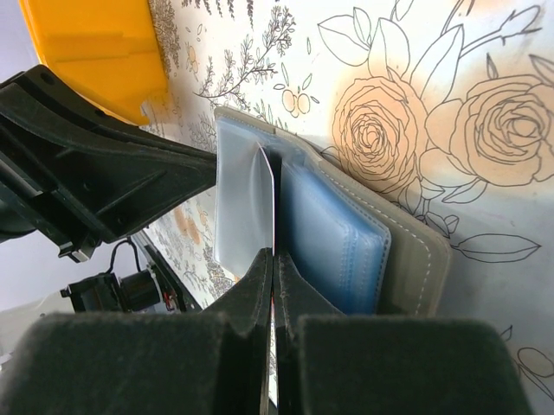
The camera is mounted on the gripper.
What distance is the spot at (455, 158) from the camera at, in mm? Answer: 92 millimeters or so.
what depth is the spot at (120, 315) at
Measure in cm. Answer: 3.4 centimeters from the camera.
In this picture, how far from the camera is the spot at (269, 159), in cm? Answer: Roughly 16.1 centimeters from the viewpoint.
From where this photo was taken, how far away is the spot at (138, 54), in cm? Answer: The spot at (138, 54) sits about 25.1 centimeters away.
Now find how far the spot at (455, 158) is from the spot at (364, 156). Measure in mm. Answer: I'd say 33 millimeters.
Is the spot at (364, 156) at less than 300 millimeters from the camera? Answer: yes
